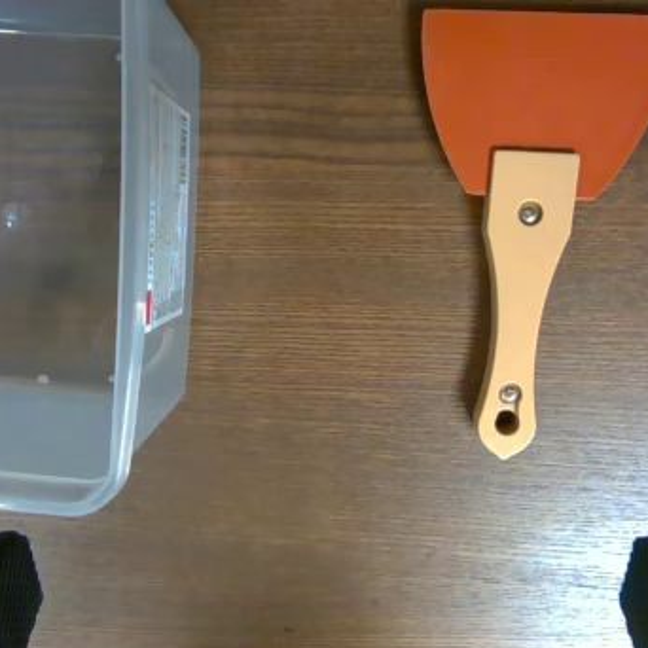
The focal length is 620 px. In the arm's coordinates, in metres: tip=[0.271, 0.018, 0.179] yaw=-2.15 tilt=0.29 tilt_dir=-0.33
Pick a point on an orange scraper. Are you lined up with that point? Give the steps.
Orange scraper: at (546, 78)
Going straight down, the gripper lands at: (357, 354)
Offset right in the image ≈ 0.074 m
Offset up in the image ≈ 0.115 m
Image right, in the arm's axes = (cos(yaw), sin(yaw)) = (cos(-2.15), sin(-2.15)) = (-0.547, -0.837)
Image up, in the arm's axes = (-sin(yaw), cos(yaw)) = (0.837, -0.547)
Move = offset right · image right + offset up · image up = 0.074 · (-0.547, -0.837) + 0.115 · (0.837, -0.547) = (0.056, -0.125) m
New position = tip + move = (0.271, 0.018) + (0.056, -0.125) = (0.327, -0.107) m
Length of the move = √(0.056² + (-0.125)²) = 0.137 m
Lined up (within 0.02 m)? 0.137 ≥ 0.02, so no
